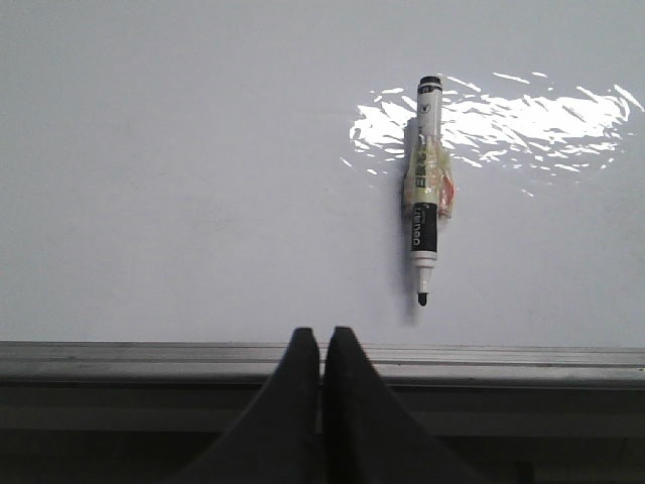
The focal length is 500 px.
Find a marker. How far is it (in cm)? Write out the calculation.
Pixel: (426, 173)
Opposite edges: (424, 305), (427, 77)
Size in the image = √((427 − 424)² + (305 − 77)²) = 228 px
Actual size ≈ 13.5 cm
Distance = focal length × actual size ÷ size in the image = 500 × 13.5 ÷ 228 = 29.6 cm
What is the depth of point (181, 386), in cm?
27.4
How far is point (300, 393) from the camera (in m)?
0.084
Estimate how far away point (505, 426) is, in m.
0.287
